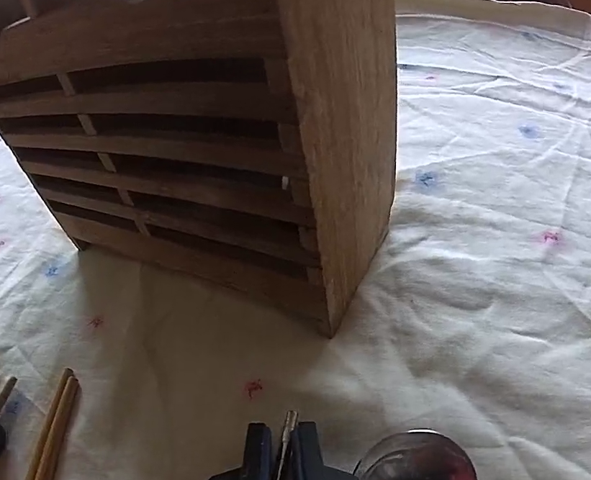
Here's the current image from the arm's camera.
Give the depth of the spot at pixel (x=308, y=132) relative to the camera. I need it in cm. Approximately 9.6cm
distance camera the spot at pixel (x=85, y=216)
I need it in cm. Approximately 17.6cm
which of the spot at pixel (x=250, y=157) and the spot at pixel (x=162, y=173) does the camera see from farther away The spot at pixel (x=162, y=173)
Judge whether the spot at pixel (x=512, y=8) lies more than 60cm away from the camera. No
